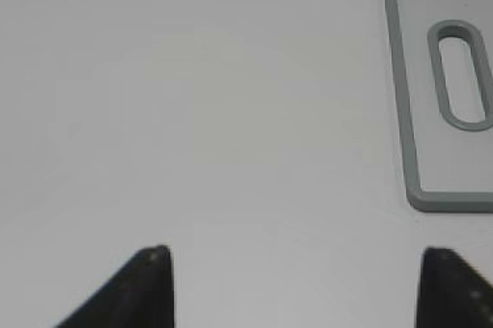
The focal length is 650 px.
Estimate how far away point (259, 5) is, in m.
0.538
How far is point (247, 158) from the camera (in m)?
0.434
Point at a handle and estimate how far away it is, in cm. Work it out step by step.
Pixel: (460, 30)
Edge pixels: (433, 81), (489, 70)
Span in pixels = √((489 - 433)² + (81 - 70)²) = 57 px
Physical span ≈ 4.1 cm
Depth = focal length × physical span / span in pixels = 650 × 4.1 / 57 = 46.8 cm
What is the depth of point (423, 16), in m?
0.511
